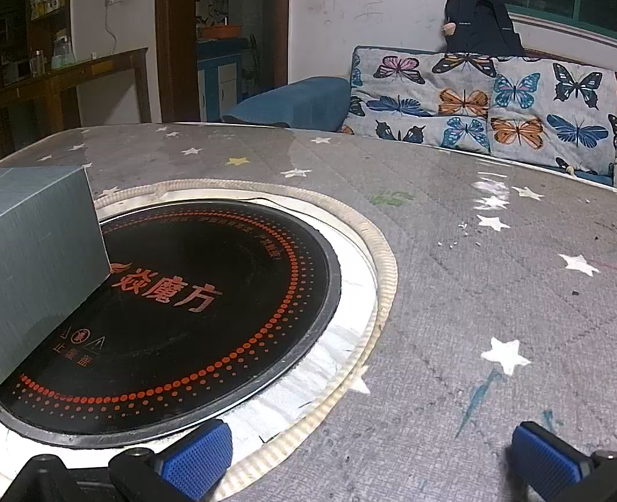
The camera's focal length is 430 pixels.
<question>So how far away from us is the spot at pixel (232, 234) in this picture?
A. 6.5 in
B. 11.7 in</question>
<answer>B</answer>
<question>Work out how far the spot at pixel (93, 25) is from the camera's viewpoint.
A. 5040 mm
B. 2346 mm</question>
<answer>B</answer>
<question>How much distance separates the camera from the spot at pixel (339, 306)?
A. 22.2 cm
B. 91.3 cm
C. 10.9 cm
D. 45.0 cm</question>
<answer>A</answer>
